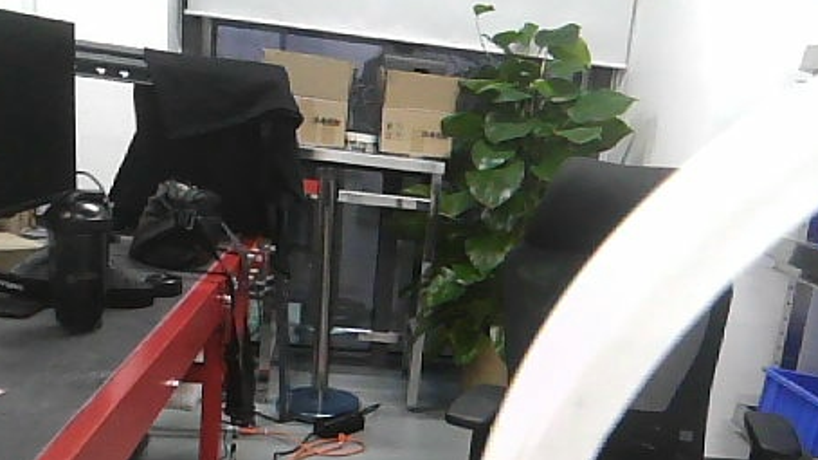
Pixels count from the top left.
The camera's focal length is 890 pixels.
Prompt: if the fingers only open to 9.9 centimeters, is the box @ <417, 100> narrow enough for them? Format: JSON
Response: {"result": false}

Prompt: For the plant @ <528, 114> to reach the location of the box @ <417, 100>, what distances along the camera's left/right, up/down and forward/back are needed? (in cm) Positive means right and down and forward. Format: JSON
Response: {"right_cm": -45.5, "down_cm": -8.0, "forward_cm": 8.2}

